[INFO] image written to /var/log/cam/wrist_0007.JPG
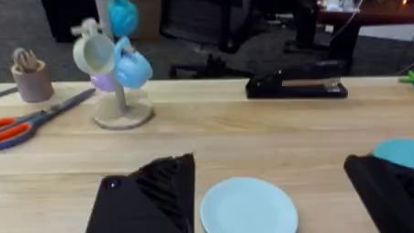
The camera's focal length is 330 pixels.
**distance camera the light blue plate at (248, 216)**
About 15.5 inches.

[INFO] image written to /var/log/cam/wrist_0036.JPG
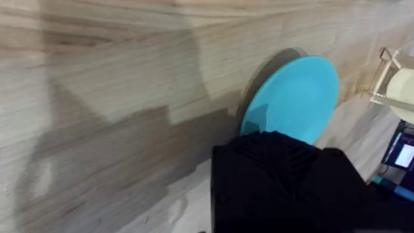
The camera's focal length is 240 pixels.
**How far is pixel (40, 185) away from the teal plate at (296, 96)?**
About 7.6 inches.

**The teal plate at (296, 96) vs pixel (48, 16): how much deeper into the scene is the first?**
About 4.7 inches.

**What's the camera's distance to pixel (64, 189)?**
About 4.7 inches.

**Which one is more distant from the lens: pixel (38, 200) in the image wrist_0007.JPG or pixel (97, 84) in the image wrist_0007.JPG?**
Pixel (97, 84) in the image wrist_0007.JPG.

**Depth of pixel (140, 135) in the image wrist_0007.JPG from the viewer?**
About 20.9 inches.

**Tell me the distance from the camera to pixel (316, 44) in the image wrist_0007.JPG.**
About 116.4 inches.

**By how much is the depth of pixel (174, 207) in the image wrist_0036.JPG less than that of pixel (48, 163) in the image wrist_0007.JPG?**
11.4 inches.

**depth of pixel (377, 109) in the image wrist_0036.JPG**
About 19.6 inches.

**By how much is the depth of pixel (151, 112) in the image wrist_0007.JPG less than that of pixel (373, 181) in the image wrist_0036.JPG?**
61.7 inches.

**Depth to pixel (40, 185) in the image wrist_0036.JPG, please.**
About 4.4 inches.

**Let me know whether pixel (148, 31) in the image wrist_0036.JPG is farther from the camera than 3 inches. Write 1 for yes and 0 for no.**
1

